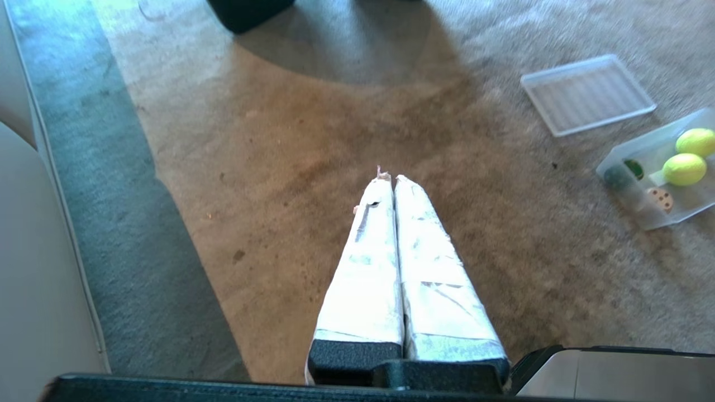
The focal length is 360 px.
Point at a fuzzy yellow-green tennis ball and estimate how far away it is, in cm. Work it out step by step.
Location: (686, 166)
Opposite edges: (684, 153), (684, 185)
Apparent size = 185 - 153 = 32 px
Physical size ≈ 6.6 cm
Distance from the camera = focal length · physical size / apparent size = 360 · 6.6 / 32 = 74.2 cm
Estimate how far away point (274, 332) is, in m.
0.654
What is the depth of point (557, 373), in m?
0.400
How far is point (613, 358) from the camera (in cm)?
40.3
